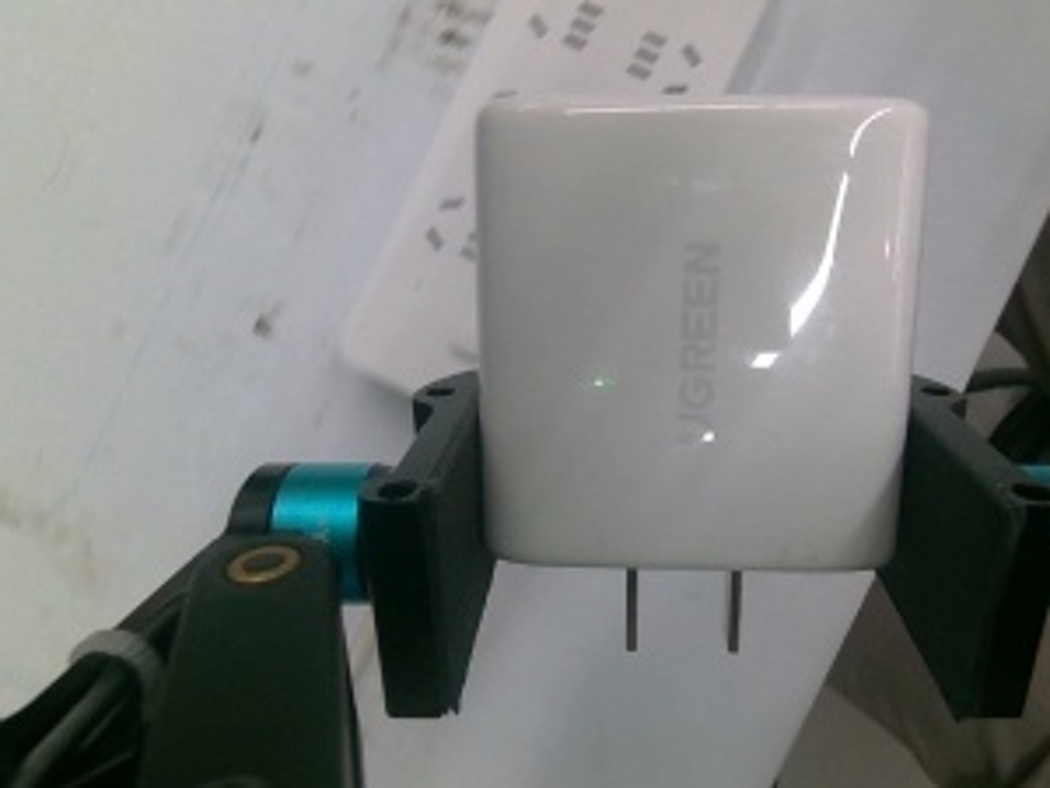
how wide the white UGREEN charger is? No need to be exact. Use a full sentence. -> Edge to edge, the white UGREEN charger spans 5 centimeters.
